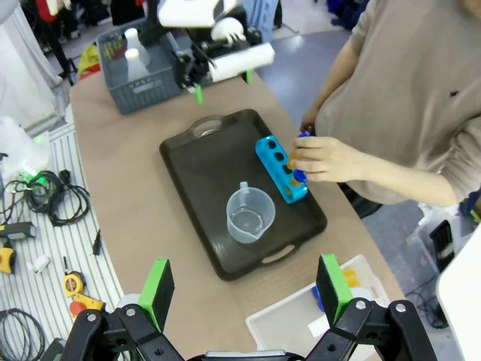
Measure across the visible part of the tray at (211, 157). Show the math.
Physical span ≈ 40.9 cm
Edge pixels: (207, 117), (279, 261)
Span in the image = √((279 - 207)² + (261 - 117)²) = 161 px
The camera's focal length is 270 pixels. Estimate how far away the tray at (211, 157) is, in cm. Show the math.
Depth = focal length × physical span / span in the image = 270 × 40.9 / 161 = 68.6 cm
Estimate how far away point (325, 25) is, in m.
2.516
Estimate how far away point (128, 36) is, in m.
0.697
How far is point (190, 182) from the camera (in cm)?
66.5
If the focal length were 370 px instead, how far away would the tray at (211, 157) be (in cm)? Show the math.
Depth = focal length × physical span / span in the image = 370 × 40.9 / 161 = 94.0 cm
